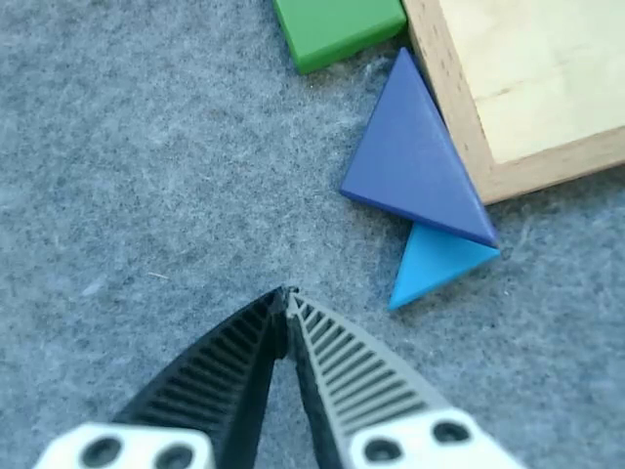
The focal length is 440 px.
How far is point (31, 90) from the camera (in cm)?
15.8
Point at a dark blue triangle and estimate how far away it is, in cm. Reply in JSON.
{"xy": [415, 166], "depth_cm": 12.0}
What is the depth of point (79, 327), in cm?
14.7
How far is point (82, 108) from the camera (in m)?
0.15
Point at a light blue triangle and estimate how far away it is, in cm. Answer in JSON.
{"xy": [435, 262], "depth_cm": 12.2}
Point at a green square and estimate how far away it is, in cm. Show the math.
Pixel: (337, 27)
Edge pixels: (285, 37), (392, 37)
Size in pixels = 392 - 285 = 107 px
Actual size: about 3.2 cm
Distance = focal length * actual size / size in pixels = 440 * 3.2 / 107 = 13.2 cm
